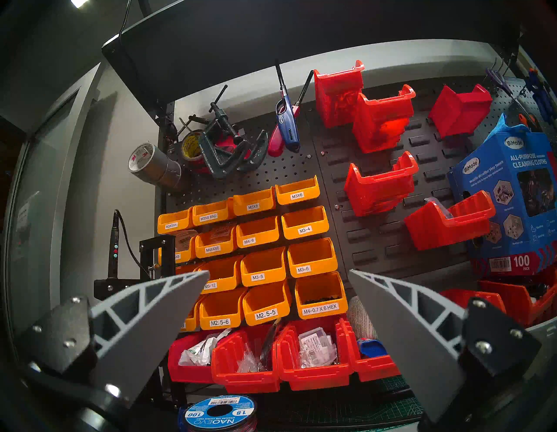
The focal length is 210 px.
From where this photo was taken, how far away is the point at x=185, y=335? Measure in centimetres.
Approximately 42.1 centimeters
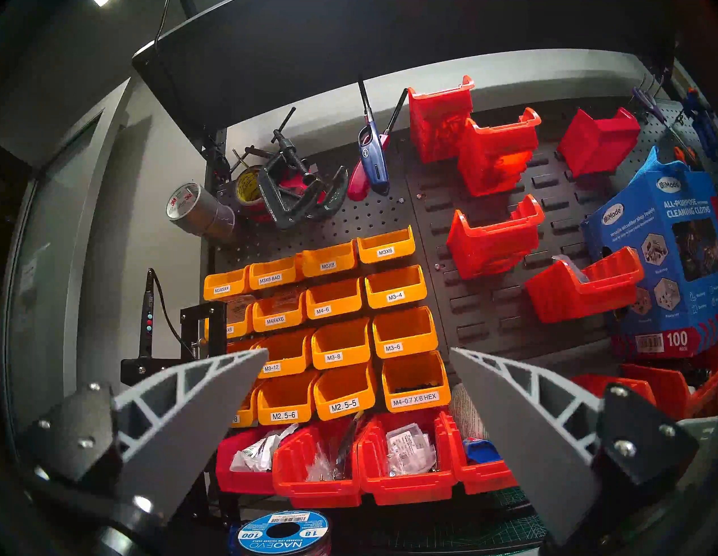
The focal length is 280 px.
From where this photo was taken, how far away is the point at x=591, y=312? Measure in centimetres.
Approximately 30.5 centimeters
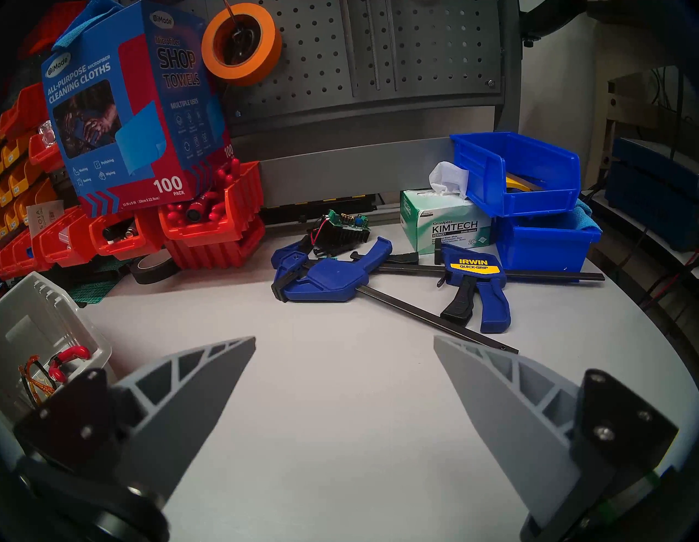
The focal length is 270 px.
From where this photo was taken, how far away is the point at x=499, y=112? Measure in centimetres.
Approximately 42.4 centimeters
